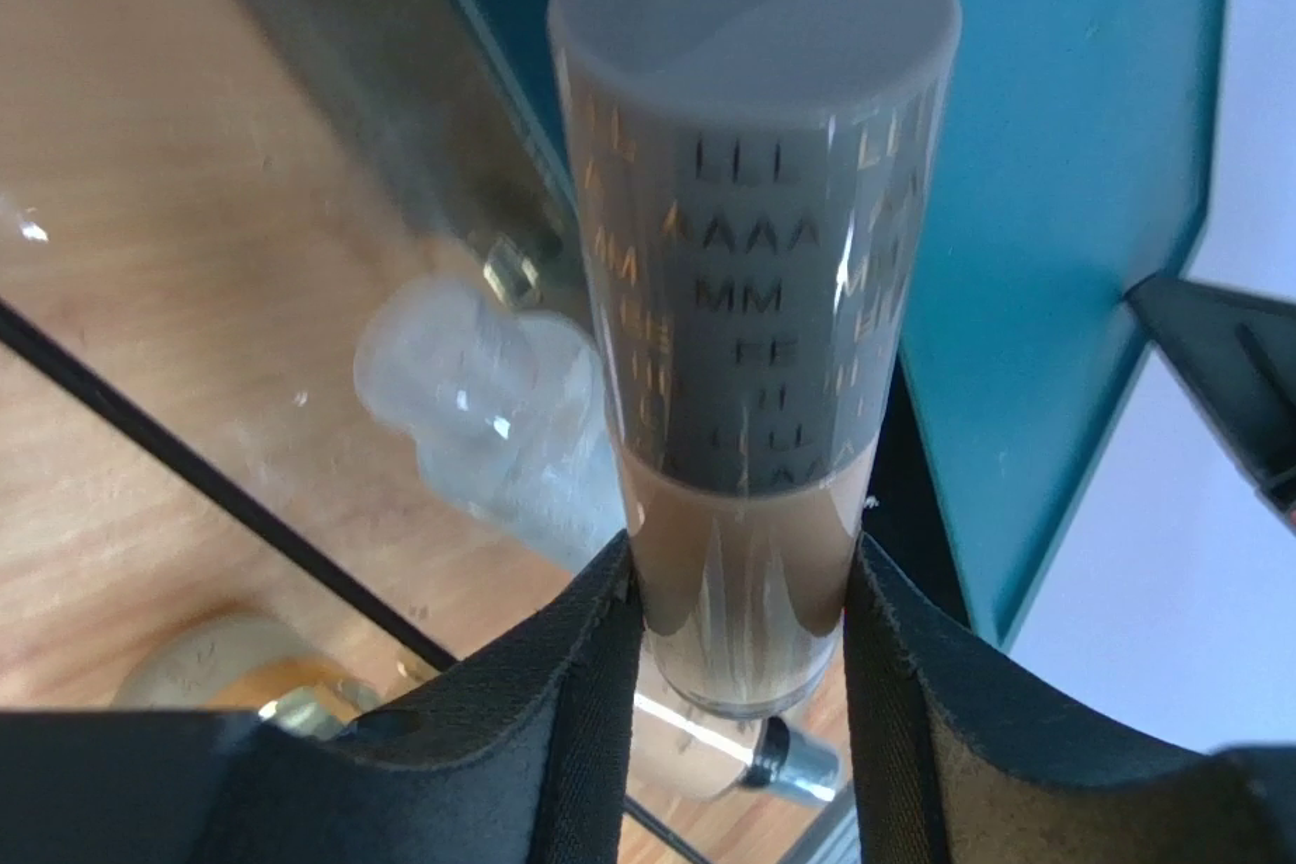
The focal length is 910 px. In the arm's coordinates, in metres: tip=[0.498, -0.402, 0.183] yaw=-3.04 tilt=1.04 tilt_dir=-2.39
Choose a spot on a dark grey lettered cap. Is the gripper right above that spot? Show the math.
Dark grey lettered cap: pixel (756, 35)
Going straight down, the gripper lands at: (253, 384)
Error right in the image: about -0.049 m, ignoring height (the point only appears right of the landing spot because of the viewpoint)
Error up in the image: about 0.072 m
Image right, in the arm's axes = (cos(yaw), sin(yaw)) = (cos(-3.04), sin(-3.04)) = (-0.995, -0.101)
Image up, in the arm's axes = (-sin(yaw), cos(yaw)) = (0.101, -0.995)
Move = error right * image right + error up * image up = -0.049 * (-0.995, -0.101) + 0.072 * (0.101, -0.995) = (0.056, -0.067) m
Target = tip + move = (0.498, -0.402) + (0.056, -0.067) = (0.554, -0.469) m
Length of the move = sqrt(0.056^2 + (-0.067)^2) = 0.087 m
Lined up (within 0.02 m)? 0.087 >= 0.02, so no
